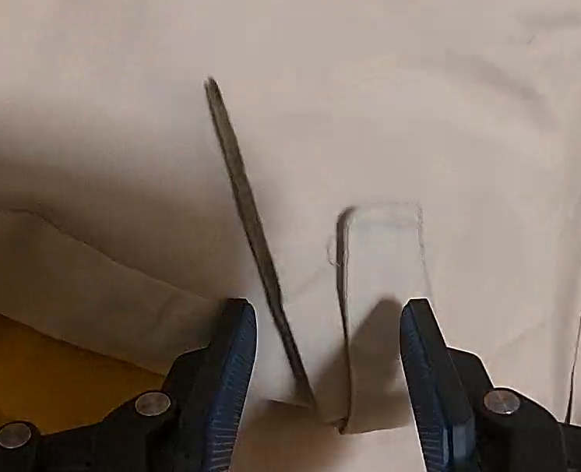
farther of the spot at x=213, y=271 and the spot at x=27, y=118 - The spot at x=213, y=271
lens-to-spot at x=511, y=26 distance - 7 inches
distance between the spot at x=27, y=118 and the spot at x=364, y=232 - 4 inches
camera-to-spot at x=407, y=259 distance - 6 inches
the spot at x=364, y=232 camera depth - 6 inches
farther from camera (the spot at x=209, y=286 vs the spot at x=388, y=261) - The spot at x=388, y=261
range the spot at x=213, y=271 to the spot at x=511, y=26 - 7 inches
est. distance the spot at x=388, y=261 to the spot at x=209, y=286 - 2 inches
